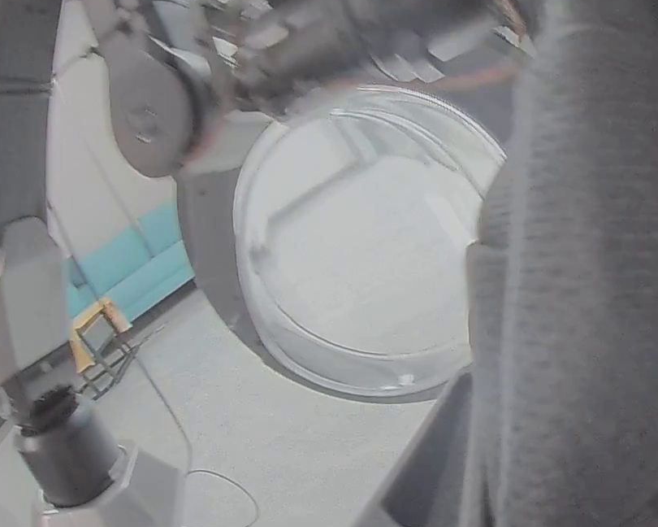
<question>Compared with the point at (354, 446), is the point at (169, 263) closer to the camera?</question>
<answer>no</answer>
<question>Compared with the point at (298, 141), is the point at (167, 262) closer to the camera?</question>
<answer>no</answer>
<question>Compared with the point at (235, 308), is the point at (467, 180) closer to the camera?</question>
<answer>yes</answer>
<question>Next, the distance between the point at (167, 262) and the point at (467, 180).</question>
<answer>roughly 3.636 metres</answer>
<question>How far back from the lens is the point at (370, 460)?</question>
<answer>roughly 0.855 metres</answer>
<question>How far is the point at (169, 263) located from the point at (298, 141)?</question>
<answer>roughly 3.544 metres</answer>
